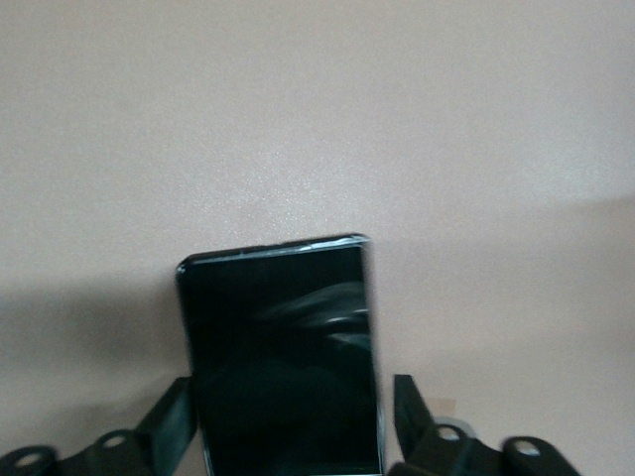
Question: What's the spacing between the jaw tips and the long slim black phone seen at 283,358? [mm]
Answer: 29 mm

